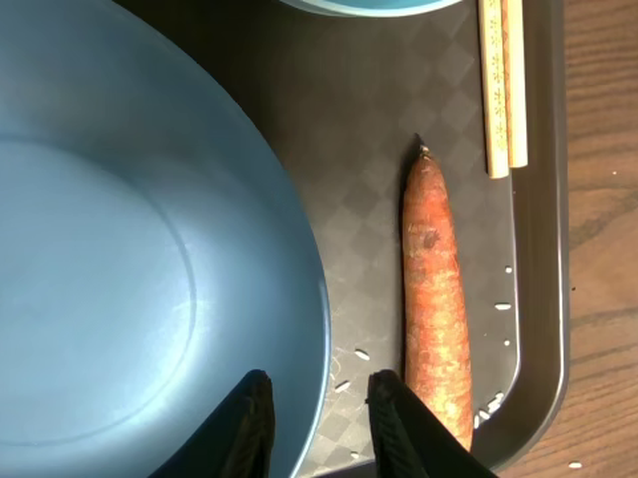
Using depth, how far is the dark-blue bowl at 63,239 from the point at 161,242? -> approx. 3.3 cm
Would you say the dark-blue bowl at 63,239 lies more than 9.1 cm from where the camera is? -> yes
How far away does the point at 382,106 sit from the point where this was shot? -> approx. 16.1 cm
